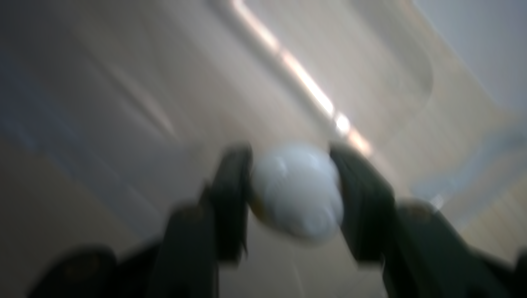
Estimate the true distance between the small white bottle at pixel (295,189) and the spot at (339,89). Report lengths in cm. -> 14.4
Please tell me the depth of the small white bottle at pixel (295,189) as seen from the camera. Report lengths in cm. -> 7.3
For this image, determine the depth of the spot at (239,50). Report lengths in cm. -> 19.3
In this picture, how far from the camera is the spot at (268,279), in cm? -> 21.4
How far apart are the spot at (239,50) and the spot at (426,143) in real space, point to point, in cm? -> 15.6
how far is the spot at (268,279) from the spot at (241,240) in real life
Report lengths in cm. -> 15.7
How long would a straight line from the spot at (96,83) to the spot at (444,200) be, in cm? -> 27.6
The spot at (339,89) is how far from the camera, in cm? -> 19.8
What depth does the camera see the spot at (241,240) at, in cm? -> 7.8
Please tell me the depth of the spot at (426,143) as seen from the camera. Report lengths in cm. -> 20.4
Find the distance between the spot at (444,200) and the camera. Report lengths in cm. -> 20.9
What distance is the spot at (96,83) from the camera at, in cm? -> 19.3
